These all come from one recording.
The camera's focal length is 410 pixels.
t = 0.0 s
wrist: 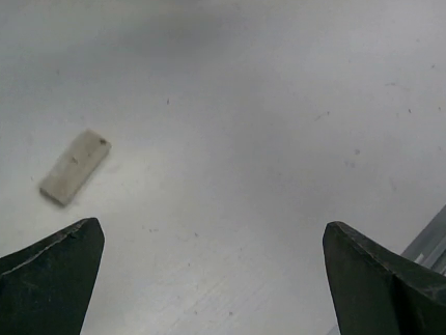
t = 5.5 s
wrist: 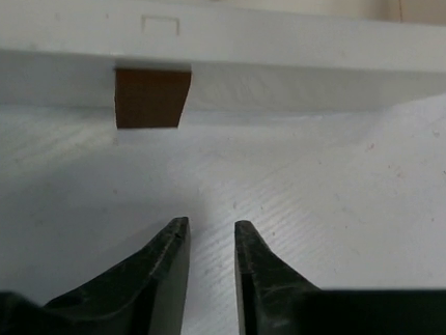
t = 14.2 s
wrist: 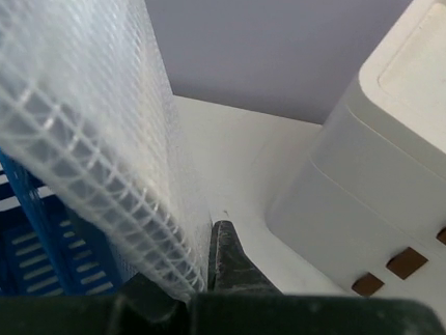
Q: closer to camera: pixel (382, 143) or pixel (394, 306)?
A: pixel (394, 306)
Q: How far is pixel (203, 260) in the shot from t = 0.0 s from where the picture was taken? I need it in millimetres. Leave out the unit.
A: 309
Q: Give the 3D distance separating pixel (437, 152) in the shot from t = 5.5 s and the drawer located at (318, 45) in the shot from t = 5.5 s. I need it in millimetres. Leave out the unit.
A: 135
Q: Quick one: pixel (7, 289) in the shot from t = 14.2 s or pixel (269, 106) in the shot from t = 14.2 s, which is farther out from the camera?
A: pixel (269, 106) in the shot from t = 14.2 s
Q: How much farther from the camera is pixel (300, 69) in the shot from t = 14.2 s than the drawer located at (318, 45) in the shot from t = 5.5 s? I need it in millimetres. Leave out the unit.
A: 432
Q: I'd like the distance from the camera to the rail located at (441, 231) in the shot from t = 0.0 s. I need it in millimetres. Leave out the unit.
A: 423
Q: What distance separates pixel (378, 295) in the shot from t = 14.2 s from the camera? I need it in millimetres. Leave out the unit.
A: 435
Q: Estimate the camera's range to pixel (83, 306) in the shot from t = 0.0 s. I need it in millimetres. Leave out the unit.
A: 132
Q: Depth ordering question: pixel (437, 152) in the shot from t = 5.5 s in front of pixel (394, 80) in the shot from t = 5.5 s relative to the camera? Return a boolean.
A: false
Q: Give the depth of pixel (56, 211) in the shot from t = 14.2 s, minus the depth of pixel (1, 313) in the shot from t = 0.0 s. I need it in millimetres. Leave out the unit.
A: 318
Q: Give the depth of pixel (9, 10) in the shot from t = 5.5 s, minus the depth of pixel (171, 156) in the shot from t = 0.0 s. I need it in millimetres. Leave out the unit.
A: -235
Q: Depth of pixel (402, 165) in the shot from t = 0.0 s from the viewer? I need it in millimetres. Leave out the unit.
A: 424
